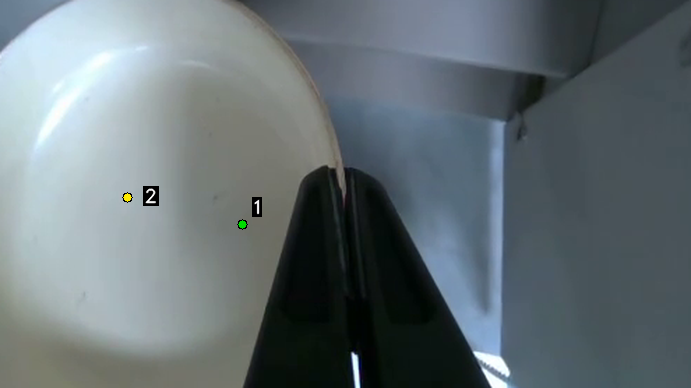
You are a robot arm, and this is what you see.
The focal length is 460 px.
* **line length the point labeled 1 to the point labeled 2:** 5.1 centimetres
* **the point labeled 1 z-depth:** 17.5 centimetres
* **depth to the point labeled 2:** 18.1 centimetres
